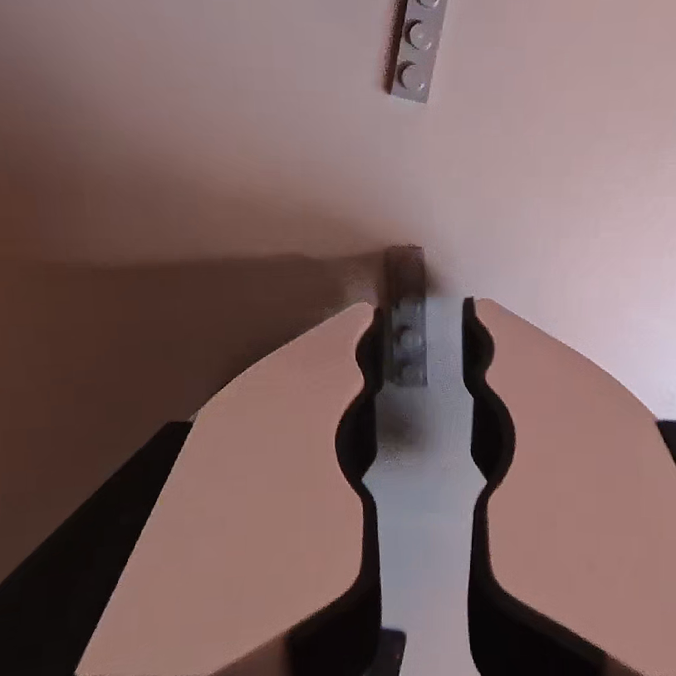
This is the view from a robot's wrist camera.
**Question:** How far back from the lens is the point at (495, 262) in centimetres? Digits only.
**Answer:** 14.9

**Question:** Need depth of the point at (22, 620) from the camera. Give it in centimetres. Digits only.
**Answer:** 7.3

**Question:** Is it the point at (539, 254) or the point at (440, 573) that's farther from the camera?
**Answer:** point at (440, 573)

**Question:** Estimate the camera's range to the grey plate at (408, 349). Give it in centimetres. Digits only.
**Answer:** 15.2

